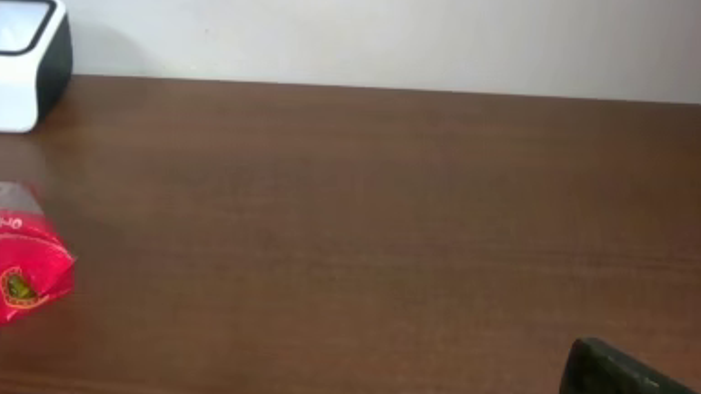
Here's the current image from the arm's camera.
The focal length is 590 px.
### Give me the range from the camera to the point at (260, 224).
about 40.9 centimeters

### What's farther from the viewpoint: the point at (609, 280) or the point at (59, 146)?
the point at (59, 146)

### The point at (514, 147) — depth?
about 54.5 centimeters

### How far does the point at (175, 158) lie from the point of view of this shot?
about 46.7 centimeters

### Between the point at (98, 384) and the point at (514, 147), what's the distance?
about 39.8 centimeters

